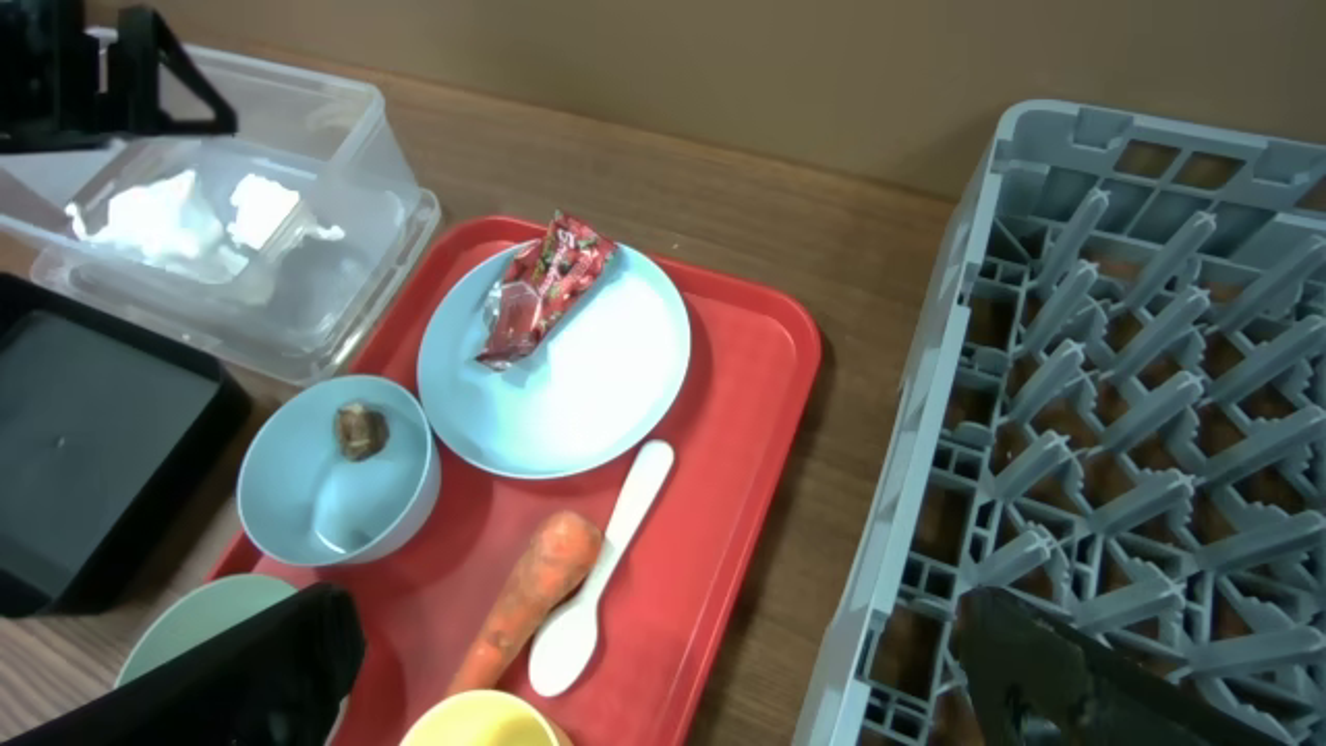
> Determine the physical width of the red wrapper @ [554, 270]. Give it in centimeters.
5.3 cm
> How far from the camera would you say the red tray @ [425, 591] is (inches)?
15.7 in
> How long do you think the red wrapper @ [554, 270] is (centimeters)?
11.5 cm
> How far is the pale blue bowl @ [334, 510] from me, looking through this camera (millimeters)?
427 mm
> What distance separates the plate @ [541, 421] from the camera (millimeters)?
439 mm
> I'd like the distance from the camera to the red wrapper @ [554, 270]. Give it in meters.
0.471 m
